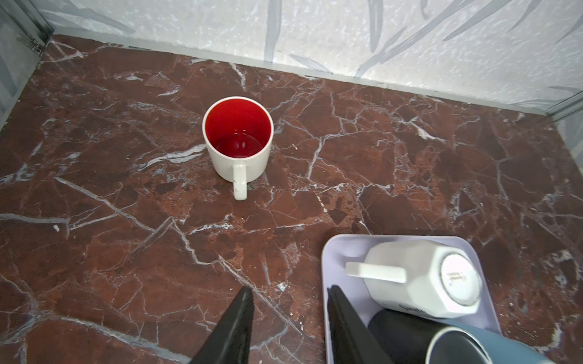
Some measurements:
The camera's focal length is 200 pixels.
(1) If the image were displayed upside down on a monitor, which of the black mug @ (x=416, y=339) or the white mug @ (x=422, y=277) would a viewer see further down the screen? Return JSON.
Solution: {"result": "the white mug"}
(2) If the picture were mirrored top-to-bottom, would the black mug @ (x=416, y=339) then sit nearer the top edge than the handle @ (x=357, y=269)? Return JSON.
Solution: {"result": "yes"}
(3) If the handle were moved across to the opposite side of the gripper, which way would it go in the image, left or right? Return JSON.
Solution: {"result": "left"}
